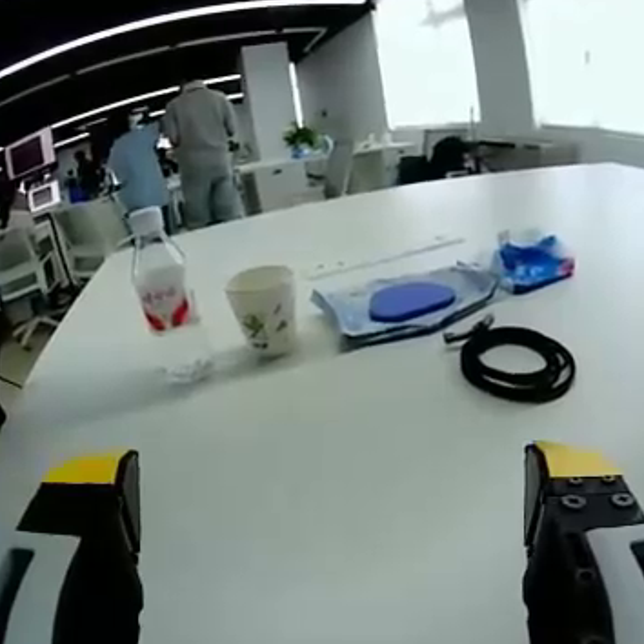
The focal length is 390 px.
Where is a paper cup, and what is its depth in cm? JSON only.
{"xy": [262, 308], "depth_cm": 37.1}
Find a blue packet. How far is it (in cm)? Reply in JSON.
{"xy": [535, 261], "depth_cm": 49.0}
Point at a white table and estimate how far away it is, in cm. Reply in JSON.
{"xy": [301, 442], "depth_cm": 28.0}
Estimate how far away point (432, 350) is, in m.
0.37
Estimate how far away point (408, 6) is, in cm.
331.9
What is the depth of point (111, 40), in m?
3.60
